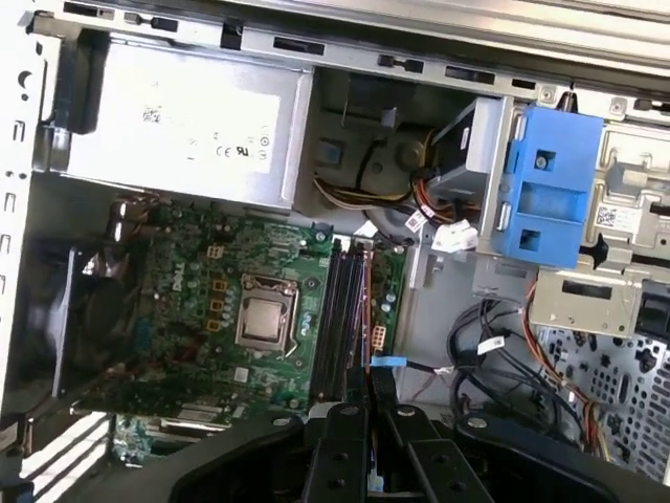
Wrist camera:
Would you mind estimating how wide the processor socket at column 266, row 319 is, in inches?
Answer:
2.0 inches
